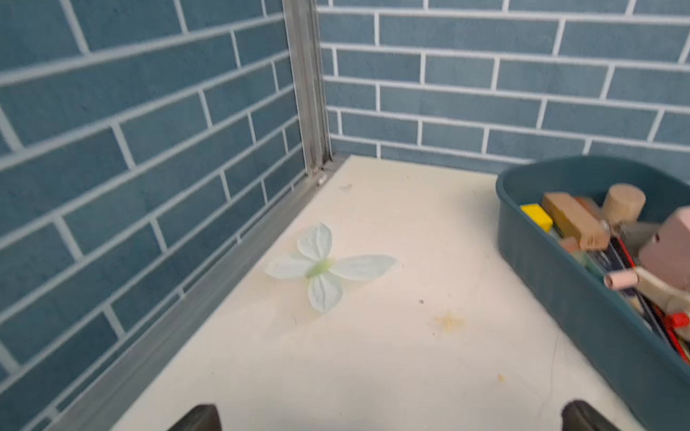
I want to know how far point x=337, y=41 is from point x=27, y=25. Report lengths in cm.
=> Roughly 28.1 cm.
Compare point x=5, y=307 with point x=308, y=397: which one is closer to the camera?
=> Point x=308, y=397 is nearer the lens.
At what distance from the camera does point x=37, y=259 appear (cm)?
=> Somewhere near 28.4 cm.
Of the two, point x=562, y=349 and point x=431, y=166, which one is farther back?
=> Point x=431, y=166, I'd say.
